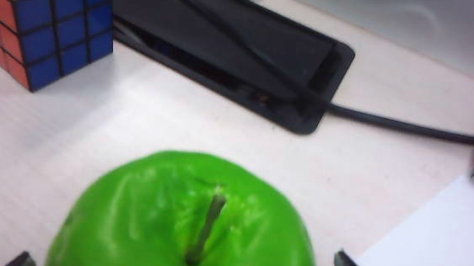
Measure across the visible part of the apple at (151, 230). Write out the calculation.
Physical span ≈ 6.8 cm
Opposite edges: (59, 230), (306, 230)
Span in the image = 306 − 59 = 247 px
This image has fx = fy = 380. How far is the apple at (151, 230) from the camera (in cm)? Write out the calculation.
Depth = focal length × physical span / span in the image = 380 × 6.8 / 247 = 10.5 cm
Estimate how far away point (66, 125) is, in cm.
19.7
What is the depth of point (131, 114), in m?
0.210
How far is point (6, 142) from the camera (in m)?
0.184
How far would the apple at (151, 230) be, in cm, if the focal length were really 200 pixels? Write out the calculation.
Depth = focal length × physical span / span in the image = 200 × 6.8 / 247 = 5.5 cm
